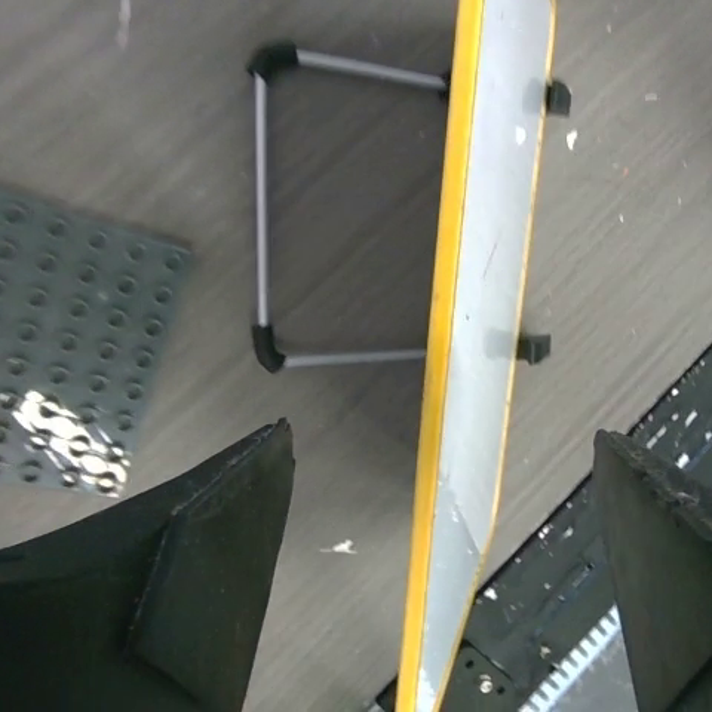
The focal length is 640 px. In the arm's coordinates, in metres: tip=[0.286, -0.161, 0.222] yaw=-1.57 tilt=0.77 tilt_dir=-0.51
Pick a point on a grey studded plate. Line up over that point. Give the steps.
Grey studded plate: pixel (28, 288)
Going straight down, the gripper lands at: (274, 317)
Gap right in the image ≈ -0.106 m
Gap up in the image ≈ 0.021 m
Image right, in the arm's axes = (cos(yaw), sin(yaw)) = (cos(-1.57), sin(-1.57)) = (0.001, -1.000)
Image up, in the arm's axes = (-sin(yaw), cos(yaw)) = (1.000, 0.001)
Move = gap right · image right + gap up · image up = -0.106 · (0.001, -1.000) + 0.021 · (1.000, 0.001) = (0.021, 0.106) m
New position = tip + move = (0.286, -0.161) + (0.021, 0.106) = (0.307, -0.055) m
Length of the move = √(0.021² + 0.106²) = 0.108 m
Lined up before the move (within 0.02 m)? 0.108 ≥ 0.02, so no
